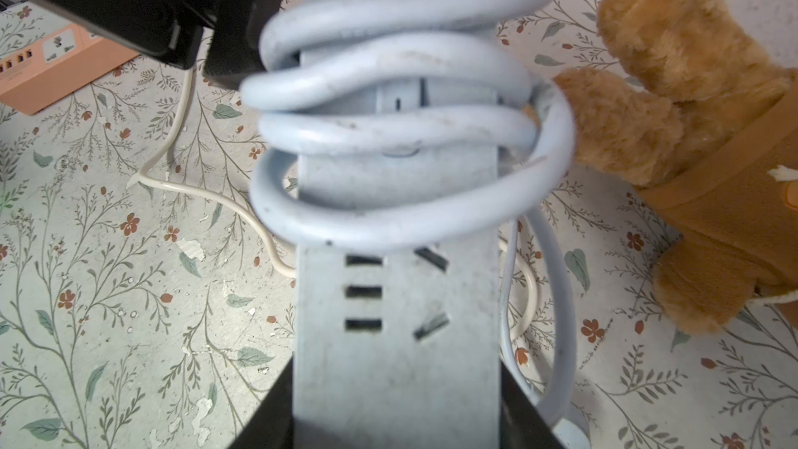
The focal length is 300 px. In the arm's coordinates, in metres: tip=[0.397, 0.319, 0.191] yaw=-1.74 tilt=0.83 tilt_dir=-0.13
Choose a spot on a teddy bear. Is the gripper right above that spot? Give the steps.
Teddy bear: pixel (721, 139)
Where the gripper would land: (398, 354)
Offset right in the image ≈ 0.216 m
Offset up in the image ≈ 0.113 m
Image right, in the arm's axes = (cos(yaw), sin(yaw)) = (cos(-1.74), sin(-1.74)) = (-0.168, -0.986)
Image up, in the arm's axes = (-sin(yaw), cos(yaw)) = (0.986, -0.168)
Move = offset right × image right + offset up × image up = 0.216 × (-0.168, -0.986) + 0.113 × (0.986, -0.168) = (0.075, -0.232) m
Goal = tip + move = (0.397, 0.319) + (0.075, -0.232) = (0.472, 0.087) m
Length of the move = √(0.075² + (-0.232)²) = 0.244 m
Lined up (within 0.02 m)? 0.244 ≥ 0.02, so no
